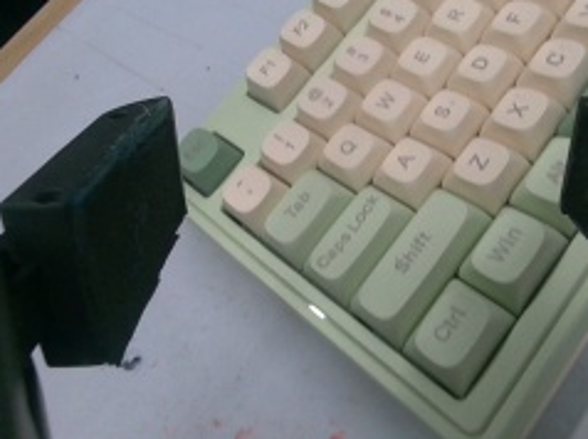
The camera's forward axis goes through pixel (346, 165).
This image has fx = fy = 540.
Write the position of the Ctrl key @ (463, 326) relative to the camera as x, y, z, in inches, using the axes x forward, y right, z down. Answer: 4.9, 1.1, 1.5
